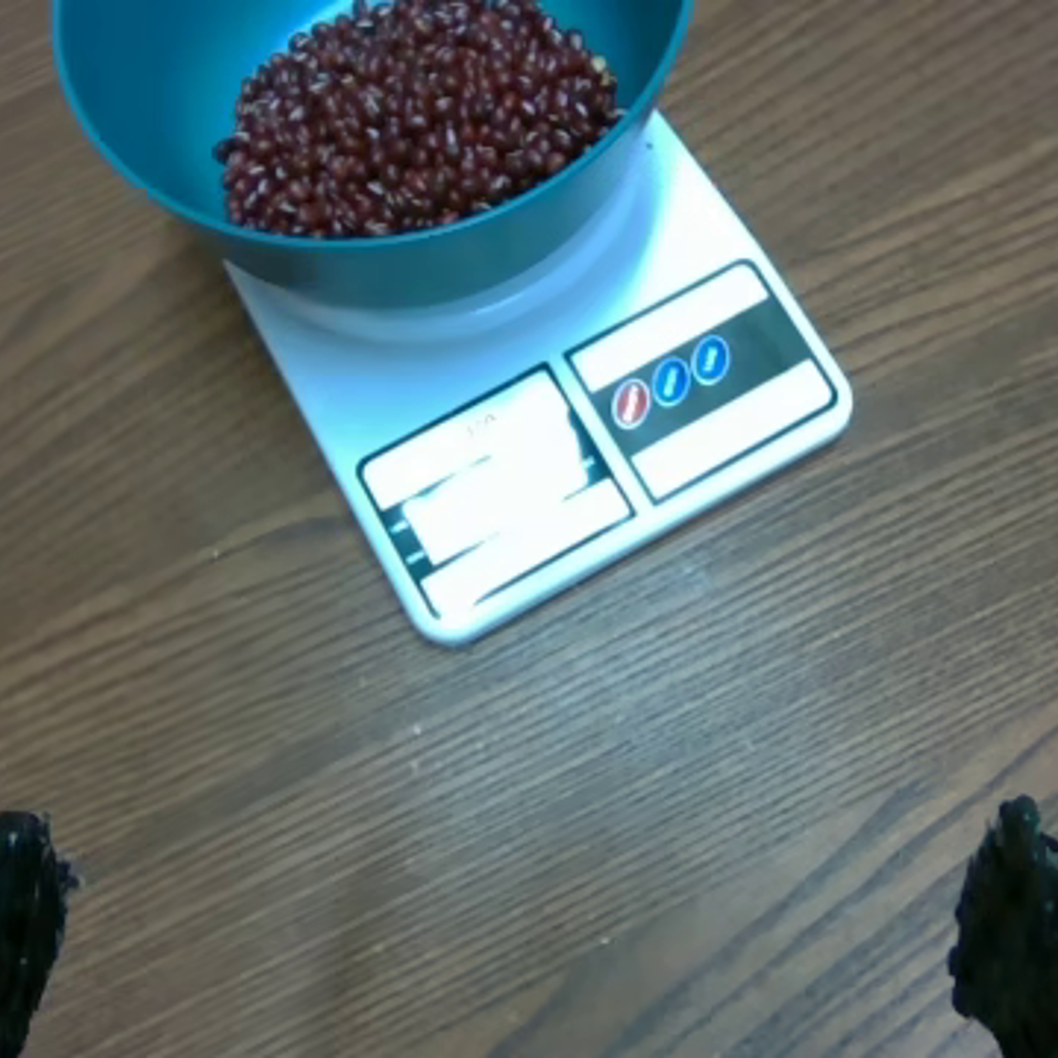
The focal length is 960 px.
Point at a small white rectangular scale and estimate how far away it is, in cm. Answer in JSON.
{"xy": [545, 412], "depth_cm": 29.3}
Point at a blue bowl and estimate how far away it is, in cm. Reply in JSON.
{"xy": [160, 57], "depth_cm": 28.1}
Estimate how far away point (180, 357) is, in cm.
33.1
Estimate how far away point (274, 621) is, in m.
0.300
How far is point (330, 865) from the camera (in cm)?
27.6
